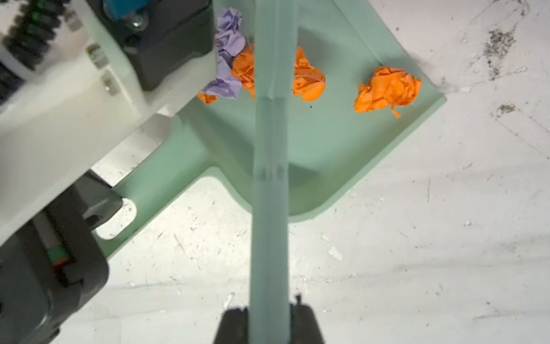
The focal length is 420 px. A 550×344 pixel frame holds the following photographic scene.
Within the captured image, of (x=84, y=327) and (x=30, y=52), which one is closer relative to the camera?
(x=30, y=52)

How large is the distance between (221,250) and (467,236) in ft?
0.50

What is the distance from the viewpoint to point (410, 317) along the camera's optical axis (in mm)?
286

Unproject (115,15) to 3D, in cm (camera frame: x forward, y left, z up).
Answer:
(11.0, 4.4, 4.1)

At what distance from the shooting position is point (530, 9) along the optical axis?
0.23m

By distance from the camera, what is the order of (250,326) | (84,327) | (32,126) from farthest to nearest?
(84,327) > (32,126) > (250,326)

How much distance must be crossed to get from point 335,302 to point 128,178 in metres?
0.15

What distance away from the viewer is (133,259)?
0.938ft

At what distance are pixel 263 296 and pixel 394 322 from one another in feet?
0.73

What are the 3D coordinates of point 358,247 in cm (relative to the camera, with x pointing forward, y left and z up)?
(27.6, -5.2, -4.2)

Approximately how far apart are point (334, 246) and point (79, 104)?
19.0 centimetres

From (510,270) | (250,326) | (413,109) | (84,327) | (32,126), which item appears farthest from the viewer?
(84,327)

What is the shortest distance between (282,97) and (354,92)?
15.8 cm

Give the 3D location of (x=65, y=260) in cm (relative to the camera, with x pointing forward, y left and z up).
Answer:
(13.5, 6.5, -2.5)

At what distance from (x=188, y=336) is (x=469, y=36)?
0.25 metres

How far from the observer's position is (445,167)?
0.26 m

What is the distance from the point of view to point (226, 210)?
0.898ft

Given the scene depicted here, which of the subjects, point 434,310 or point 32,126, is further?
point 434,310

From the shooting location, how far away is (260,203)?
96 mm

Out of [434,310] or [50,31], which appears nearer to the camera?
[50,31]

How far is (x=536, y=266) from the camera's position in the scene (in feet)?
0.90

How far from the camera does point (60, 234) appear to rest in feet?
0.45

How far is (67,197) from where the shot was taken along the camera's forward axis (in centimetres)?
14.7
